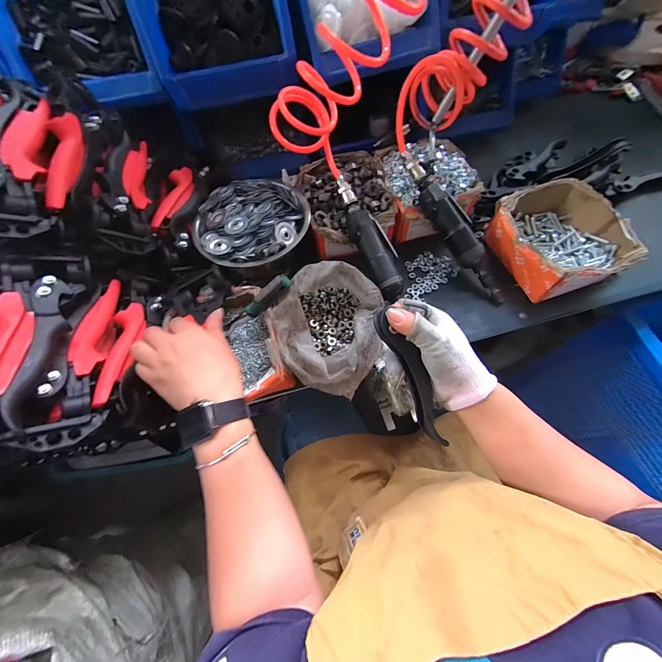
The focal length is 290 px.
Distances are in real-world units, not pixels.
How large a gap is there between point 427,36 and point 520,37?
0.198m

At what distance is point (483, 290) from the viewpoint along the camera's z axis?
1.496 ft

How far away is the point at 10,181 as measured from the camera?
1.019ft

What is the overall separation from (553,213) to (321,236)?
15.40 inches

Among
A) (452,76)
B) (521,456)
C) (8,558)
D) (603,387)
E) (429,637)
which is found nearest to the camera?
(429,637)

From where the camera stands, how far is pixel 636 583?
7.09 inches

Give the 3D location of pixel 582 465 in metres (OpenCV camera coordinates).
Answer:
(0.255, 0.137, 0.294)

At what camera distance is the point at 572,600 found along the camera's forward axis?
18.3 cm

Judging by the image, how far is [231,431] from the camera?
0.270 meters

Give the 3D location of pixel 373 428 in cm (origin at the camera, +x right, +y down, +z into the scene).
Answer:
(8.5, 19.8, 59.1)

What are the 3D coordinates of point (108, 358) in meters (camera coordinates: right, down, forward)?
(-0.258, 0.031, 0.334)

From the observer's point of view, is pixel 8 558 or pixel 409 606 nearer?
pixel 409 606

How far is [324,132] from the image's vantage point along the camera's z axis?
419 millimetres

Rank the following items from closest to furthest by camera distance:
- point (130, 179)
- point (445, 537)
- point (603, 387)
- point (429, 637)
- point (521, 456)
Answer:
point (429, 637)
point (445, 537)
point (521, 456)
point (130, 179)
point (603, 387)

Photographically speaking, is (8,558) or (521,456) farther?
(8,558)

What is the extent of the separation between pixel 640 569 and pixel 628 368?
1.714ft

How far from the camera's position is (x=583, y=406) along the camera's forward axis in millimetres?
682

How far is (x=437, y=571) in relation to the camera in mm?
217

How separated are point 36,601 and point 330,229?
26.42 inches

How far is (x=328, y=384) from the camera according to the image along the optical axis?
376 millimetres

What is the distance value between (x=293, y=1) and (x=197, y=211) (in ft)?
1.050

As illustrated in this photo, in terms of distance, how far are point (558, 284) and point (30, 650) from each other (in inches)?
31.69

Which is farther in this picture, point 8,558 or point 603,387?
point 603,387
